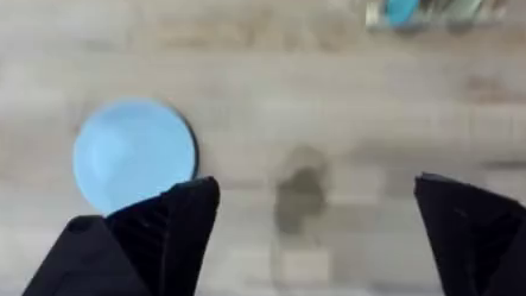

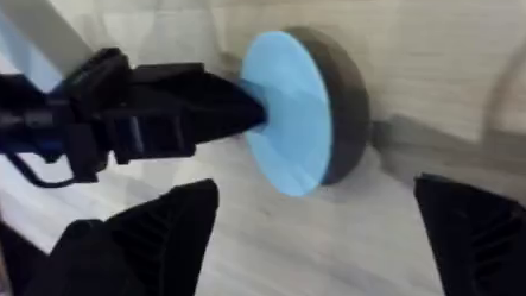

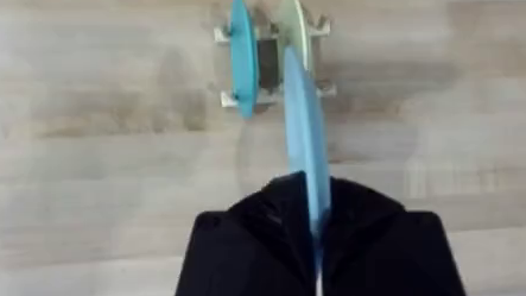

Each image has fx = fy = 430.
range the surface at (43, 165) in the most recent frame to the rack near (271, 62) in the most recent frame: 268 mm
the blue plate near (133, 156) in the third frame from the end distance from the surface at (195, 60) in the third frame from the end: 108 mm
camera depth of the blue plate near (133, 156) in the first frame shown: 424 mm
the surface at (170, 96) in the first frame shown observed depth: 428 mm
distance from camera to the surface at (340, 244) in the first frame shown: 393 mm
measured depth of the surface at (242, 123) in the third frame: 494 mm
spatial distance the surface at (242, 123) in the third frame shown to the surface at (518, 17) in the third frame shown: 352 mm
